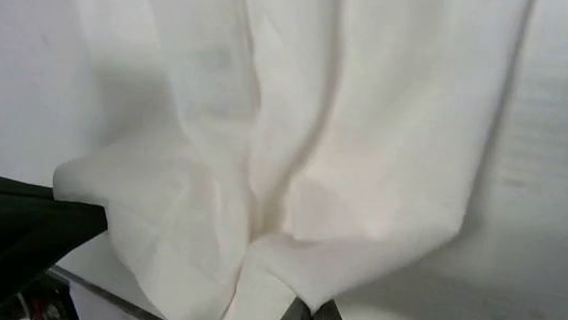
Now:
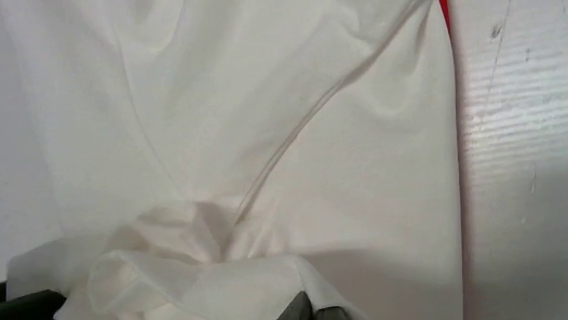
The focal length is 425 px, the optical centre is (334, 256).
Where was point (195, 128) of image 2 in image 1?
out of view
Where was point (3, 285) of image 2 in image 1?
moved
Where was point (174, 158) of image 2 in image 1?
out of view
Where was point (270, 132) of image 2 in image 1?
out of view
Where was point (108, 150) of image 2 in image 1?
out of view
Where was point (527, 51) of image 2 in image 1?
out of view
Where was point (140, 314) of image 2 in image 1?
out of view
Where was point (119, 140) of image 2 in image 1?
out of view
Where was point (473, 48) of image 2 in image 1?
out of view
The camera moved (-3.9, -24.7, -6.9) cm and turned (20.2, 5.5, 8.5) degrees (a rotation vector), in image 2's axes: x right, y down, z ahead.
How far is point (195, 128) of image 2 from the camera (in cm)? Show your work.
In image 1: out of view, so can't triangulate
Estimated depth ≈ 21.1 cm
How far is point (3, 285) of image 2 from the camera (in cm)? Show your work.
In image 1: it moved, so can't triangulate
Estimated depth ≈ 23.0 cm
